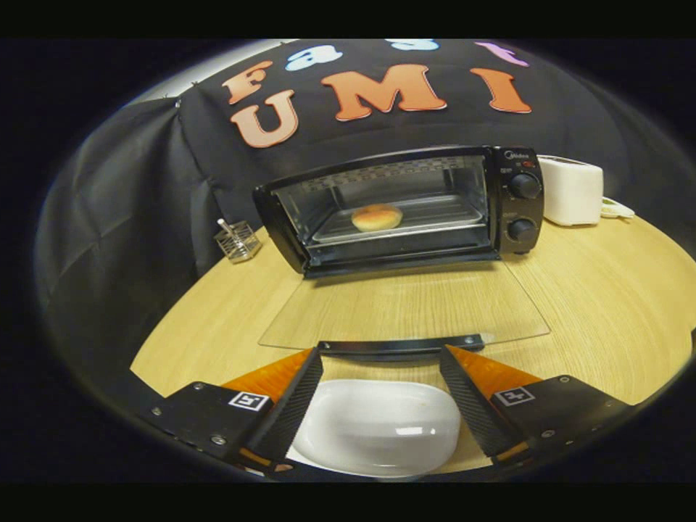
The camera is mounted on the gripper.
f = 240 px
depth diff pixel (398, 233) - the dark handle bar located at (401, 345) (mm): 94
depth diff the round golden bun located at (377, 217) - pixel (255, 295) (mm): -82
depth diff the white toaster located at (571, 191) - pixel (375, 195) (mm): -203
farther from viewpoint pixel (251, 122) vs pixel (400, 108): pixel (251, 122)
